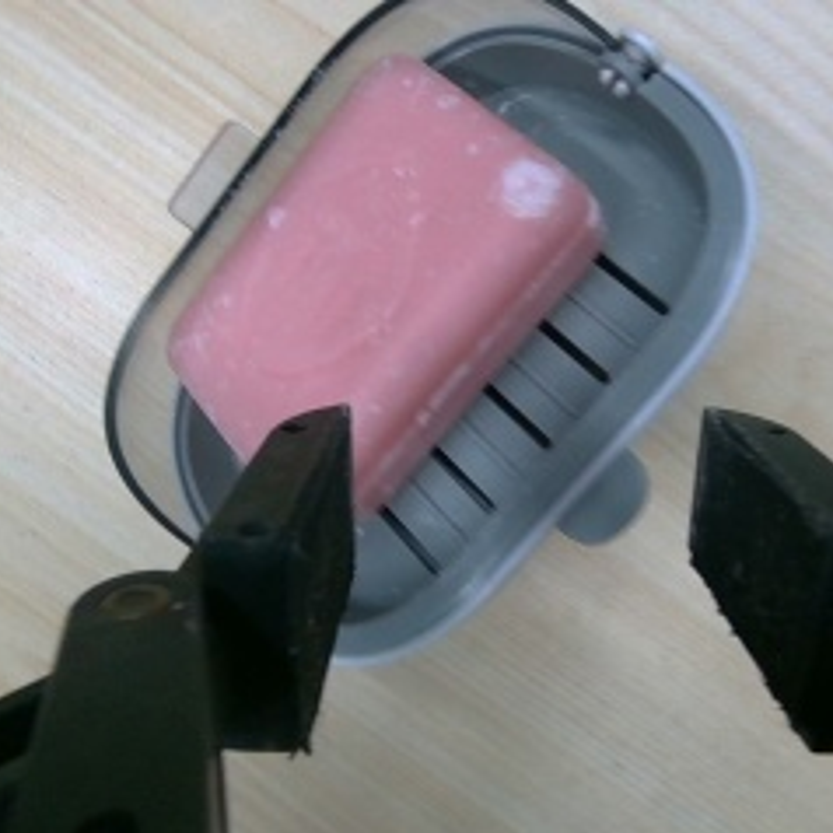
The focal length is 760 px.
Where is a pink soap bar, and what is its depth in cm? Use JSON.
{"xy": [418, 243], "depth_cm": 13.2}
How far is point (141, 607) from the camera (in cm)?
6.8
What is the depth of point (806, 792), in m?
0.206
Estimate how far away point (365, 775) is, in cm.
21.5
